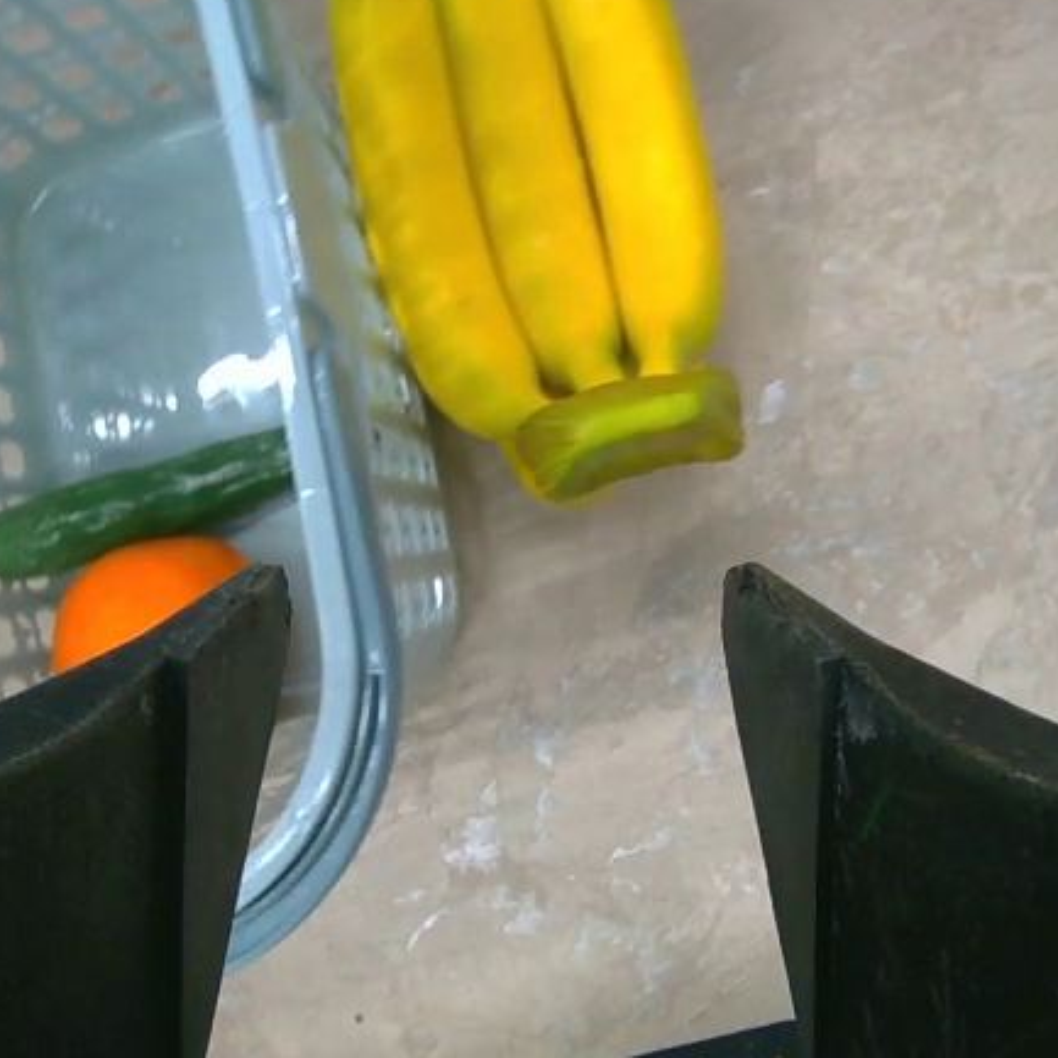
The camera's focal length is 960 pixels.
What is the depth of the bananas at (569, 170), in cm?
28.5
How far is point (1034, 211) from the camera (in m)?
0.324
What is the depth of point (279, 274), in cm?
19.3
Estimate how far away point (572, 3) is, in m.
0.269
